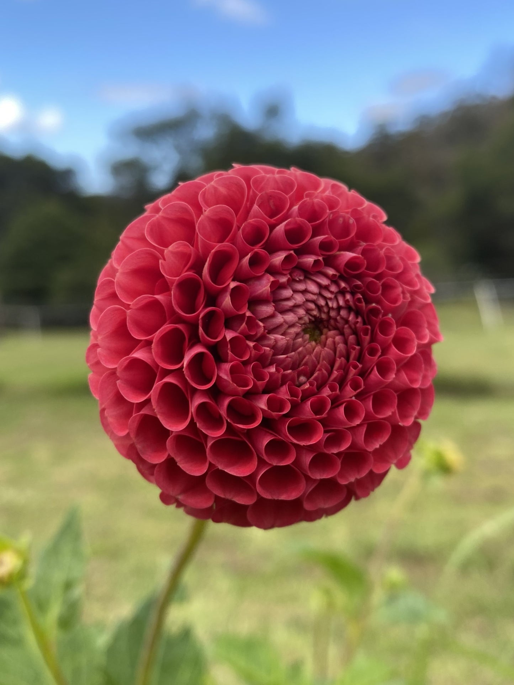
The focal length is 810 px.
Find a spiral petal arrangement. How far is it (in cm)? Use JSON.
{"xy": [262, 346], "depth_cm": 21.4}
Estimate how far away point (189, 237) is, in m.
0.218
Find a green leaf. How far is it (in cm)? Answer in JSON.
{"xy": [61, 578], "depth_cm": 27.4}
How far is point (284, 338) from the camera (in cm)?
21.7
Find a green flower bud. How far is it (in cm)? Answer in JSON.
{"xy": [442, 458], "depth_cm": 36.0}
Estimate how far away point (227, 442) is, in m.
0.212
